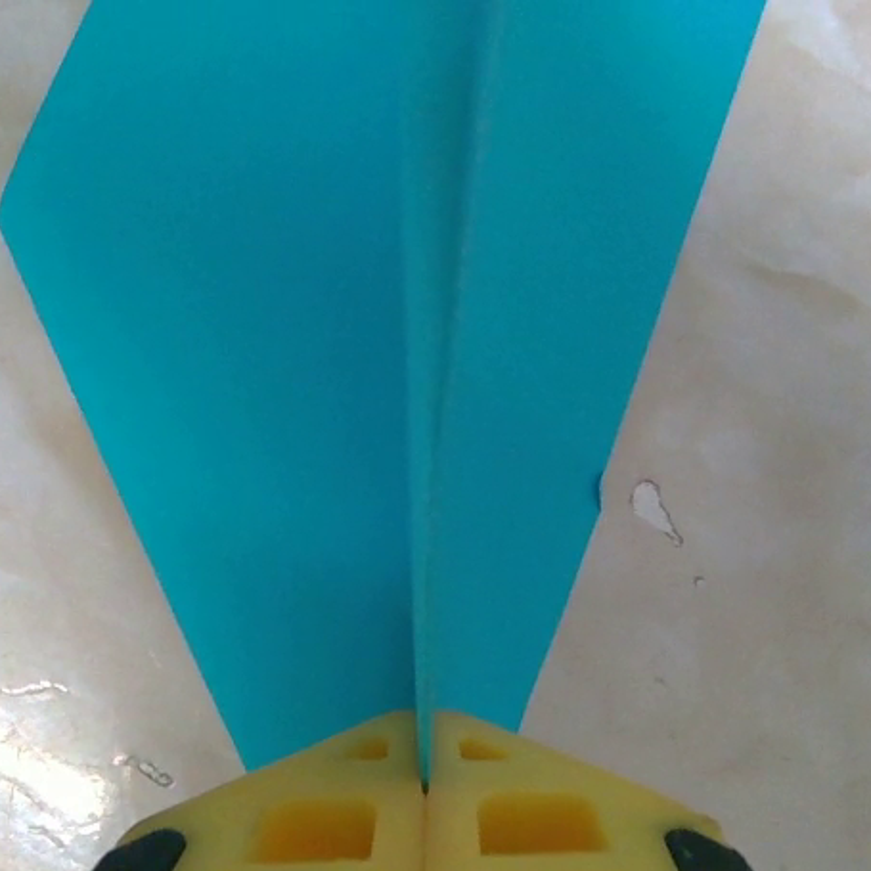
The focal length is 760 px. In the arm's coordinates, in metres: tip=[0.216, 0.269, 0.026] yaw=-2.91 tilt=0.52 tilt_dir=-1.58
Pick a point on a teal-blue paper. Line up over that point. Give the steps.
Teal-blue paper: pixel (378, 345)
Spot straight below the gripper: (402, 712)
Gap right in the picture ≈ -0.003 m
Gap up in the picture ≈ 0.055 m
Picture right, in the arm's axes = (cos(yaw), sin(yaw)) = (cos(-2.91), sin(-2.91)) = (-0.973, -0.230)
Picture up, in the arm's axes = (-sin(yaw), cos(yaw)) = (0.230, -0.973)
Move = gap right × picture right + gap up × picture up = -0.003 × (-0.973, -0.230) + 0.055 × (0.230, -0.973) = (0.016, -0.053) m
Goal = tip + move = (0.216, 0.269) + (0.016, -0.053) = (0.232, 0.216) m
Length of the move = √(0.016² + (-0.053)²) = 0.055 m
Already lined up (within 0.02 m)? 0.055 ≥ 0.02, so no
